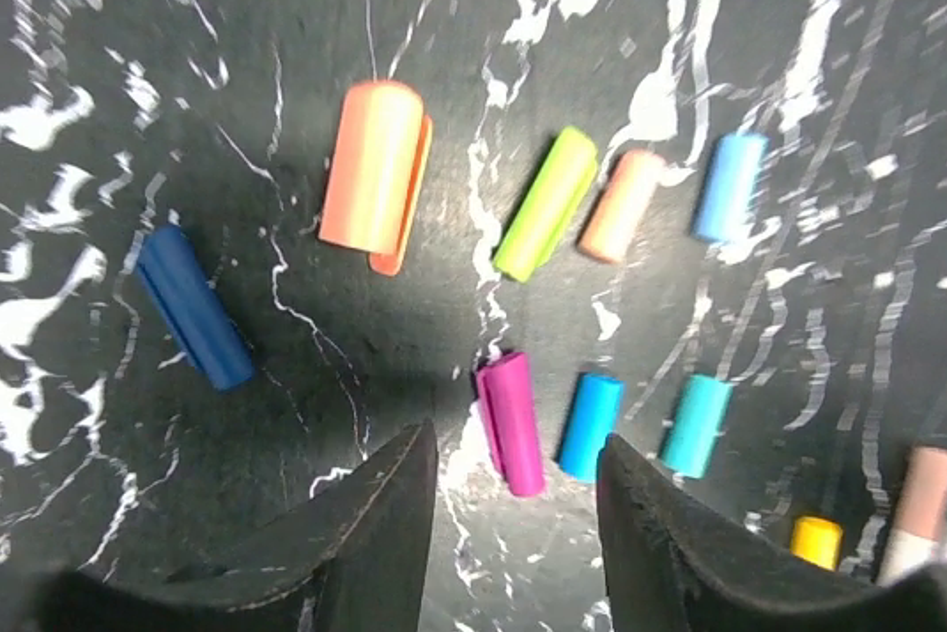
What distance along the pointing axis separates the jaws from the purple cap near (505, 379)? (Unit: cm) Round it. 4
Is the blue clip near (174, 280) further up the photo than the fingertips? yes
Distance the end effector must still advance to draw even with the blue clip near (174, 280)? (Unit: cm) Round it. 4
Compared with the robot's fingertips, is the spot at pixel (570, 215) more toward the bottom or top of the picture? top
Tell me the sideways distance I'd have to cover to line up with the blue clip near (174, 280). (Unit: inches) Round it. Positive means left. +3
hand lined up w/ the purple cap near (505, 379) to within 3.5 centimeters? yes
